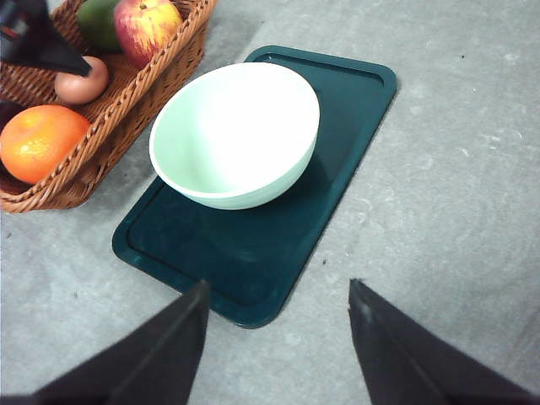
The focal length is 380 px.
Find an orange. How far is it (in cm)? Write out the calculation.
Pixel: (38, 142)
Endpoints: (7, 171), (67, 107)
Size in the image = sqrt((67 - 7)^2 + (171 - 107)^2) = 88 px
Real size ≈ 7.5 cm
Depth = focal length * real size / size in the image = 380 * 7.5 / 88 = 32.4 cm
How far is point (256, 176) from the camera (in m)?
0.33
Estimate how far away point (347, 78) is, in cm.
37.2
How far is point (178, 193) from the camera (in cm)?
34.4
